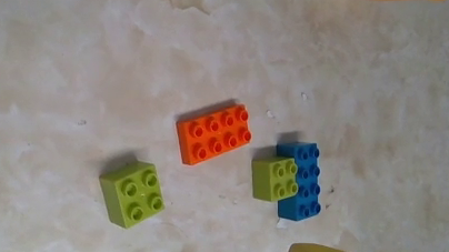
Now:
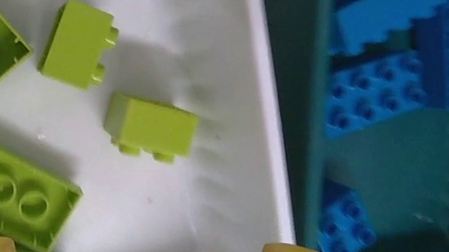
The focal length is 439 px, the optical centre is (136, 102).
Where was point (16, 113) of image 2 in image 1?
out of view
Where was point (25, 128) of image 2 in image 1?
out of view
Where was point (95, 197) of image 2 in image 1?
out of view
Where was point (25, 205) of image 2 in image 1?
out of view
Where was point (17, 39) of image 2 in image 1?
out of view
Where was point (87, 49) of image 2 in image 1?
out of view
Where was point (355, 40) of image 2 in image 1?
out of view
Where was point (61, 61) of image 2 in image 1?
out of view
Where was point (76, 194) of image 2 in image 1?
out of view
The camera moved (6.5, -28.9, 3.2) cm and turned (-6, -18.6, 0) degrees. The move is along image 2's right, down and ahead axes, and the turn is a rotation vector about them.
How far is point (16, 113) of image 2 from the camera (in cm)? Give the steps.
Match in image 1: out of view, so can't triangulate
Depth by eye ≈ 19.5 cm
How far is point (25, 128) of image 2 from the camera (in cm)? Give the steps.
Match in image 1: out of view, so can't triangulate
Depth by eye ≈ 19.7 cm
